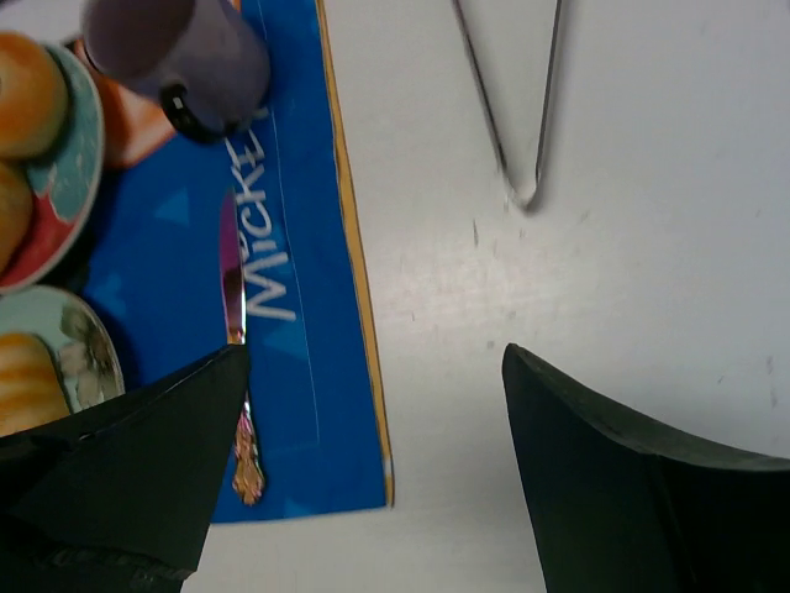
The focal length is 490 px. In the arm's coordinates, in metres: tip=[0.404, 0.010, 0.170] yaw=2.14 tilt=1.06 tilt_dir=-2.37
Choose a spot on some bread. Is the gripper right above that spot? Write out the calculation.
Bread: at (33, 95)
Going straight down, the gripper lands at: (468, 364)
Gap right in the picture ≈ -0.329 m
Gap up in the picture ≈ 0.204 m
Picture right, in the arm's axes = (cos(yaw), sin(yaw)) = (cos(2.14), sin(2.14)) = (-0.539, 0.842)
Picture up, in the arm's axes = (-sin(yaw), cos(yaw)) = (-0.842, -0.539)
Move = gap right * picture right + gap up * picture up = -0.329 * (-0.539, 0.842) + 0.204 * (-0.842, -0.539) = (0.006, -0.387) m
Goal = tip + move = (0.404, 0.010) + (0.006, -0.387) = (0.410, -0.377) m
Length of the move = sqrt(0.006^2 + (-0.387)^2) = 0.387 m
Lined up (within 0.02 m)? 0.387 >= 0.02, so no
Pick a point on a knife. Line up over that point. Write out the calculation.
Knife: at (248, 478)
Going straight down, the gripper lands at: (468, 364)
Gap right in the picture ≈ -0.153 m
Gap up in the picture ≈ -0.079 m
Picture right, in the arm's axes = (cos(yaw), sin(yaw)) = (cos(2.14), sin(2.14)) = (-0.539, 0.842)
Picture up, in the arm's axes = (-sin(yaw), cos(yaw)) = (-0.842, -0.539)
Move = gap right * picture right + gap up * picture up = -0.153 * (-0.539, 0.842) + (-0.079) * (-0.842, -0.539) = (0.149, -0.086) m
Goal = tip + move = (0.404, 0.010) + (0.149, -0.086) = (0.553, -0.076) m
Length of the move = sqrt(0.149^2 + (-0.086)^2) = 0.172 m
Lined up before the move (within 0.02 m)? 0.172 >= 0.02, so no
